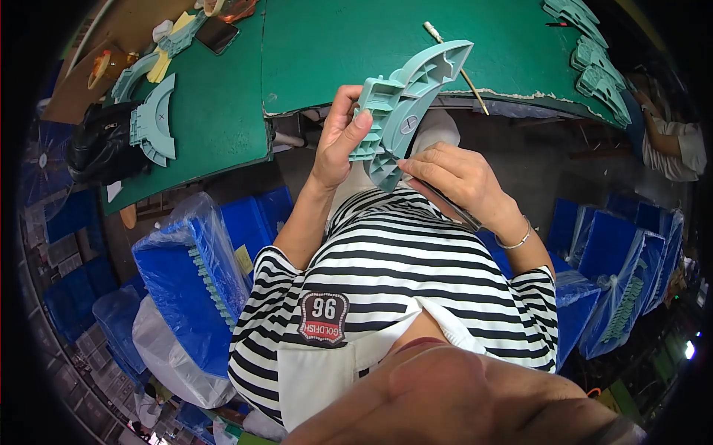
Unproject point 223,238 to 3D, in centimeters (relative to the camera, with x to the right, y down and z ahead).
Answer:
(-44.0, 4.0, 61.0)

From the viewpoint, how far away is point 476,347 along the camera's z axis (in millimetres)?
188

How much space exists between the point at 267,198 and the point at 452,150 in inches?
35.19

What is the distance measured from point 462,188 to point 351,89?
0.504ft

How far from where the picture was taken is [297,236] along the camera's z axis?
0.339m

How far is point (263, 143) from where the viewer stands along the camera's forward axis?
1.323 feet

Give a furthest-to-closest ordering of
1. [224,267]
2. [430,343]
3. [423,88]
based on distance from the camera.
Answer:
[224,267]
[423,88]
[430,343]

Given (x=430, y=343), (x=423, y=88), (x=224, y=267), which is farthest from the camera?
(x=224, y=267)

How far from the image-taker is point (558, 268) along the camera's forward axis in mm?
662

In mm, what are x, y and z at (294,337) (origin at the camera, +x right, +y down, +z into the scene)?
(-66, 104, 187)

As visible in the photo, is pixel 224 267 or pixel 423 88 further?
pixel 224 267

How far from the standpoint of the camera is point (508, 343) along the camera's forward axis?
0.184 meters

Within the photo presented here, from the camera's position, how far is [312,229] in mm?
338

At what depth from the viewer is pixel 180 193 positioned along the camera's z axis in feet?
3.992

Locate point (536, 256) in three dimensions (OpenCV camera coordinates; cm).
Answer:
(27.1, 4.8, 28.3)

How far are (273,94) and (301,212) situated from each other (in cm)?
25.7

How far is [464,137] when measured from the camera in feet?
3.339

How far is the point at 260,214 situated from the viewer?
34.78 inches

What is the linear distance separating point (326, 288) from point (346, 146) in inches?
5.66

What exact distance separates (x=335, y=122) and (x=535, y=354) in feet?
1.140

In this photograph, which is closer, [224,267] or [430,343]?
[430,343]

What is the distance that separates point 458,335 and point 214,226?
0.674m
